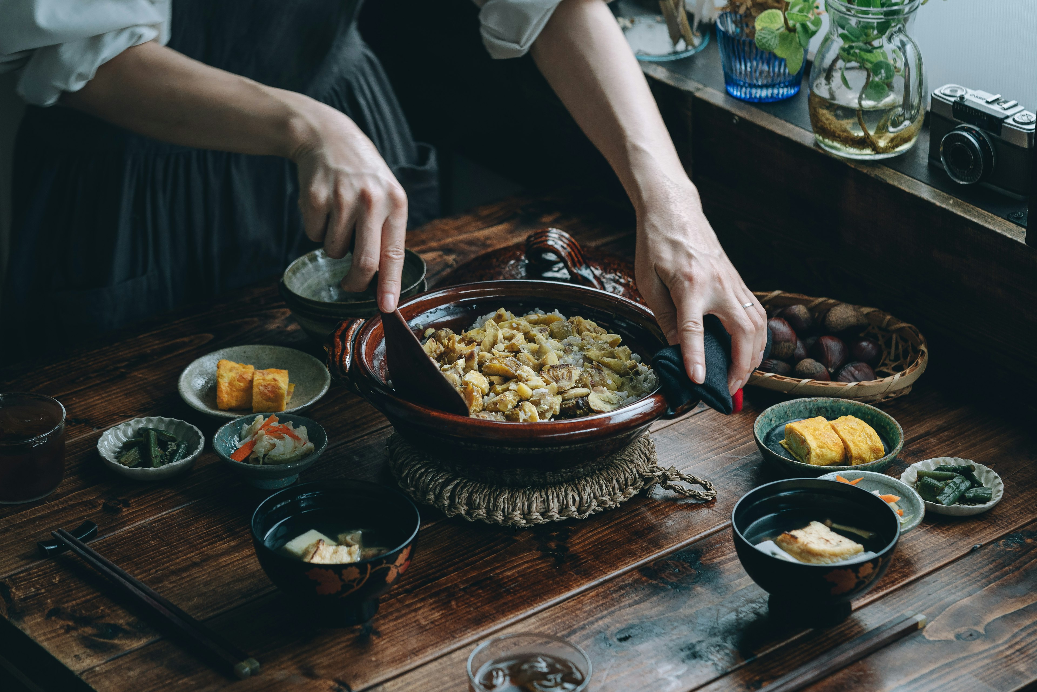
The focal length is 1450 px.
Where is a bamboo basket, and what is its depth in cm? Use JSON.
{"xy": [879, 330], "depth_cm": 134.1}
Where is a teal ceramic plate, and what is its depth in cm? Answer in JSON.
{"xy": [830, 411], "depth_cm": 123.7}
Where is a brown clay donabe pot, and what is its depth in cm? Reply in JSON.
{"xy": [499, 436], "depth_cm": 105.6}
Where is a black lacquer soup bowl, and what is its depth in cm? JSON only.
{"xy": [337, 580], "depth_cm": 99.7}
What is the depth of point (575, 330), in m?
1.221
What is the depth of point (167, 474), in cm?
119.5
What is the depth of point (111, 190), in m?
1.536
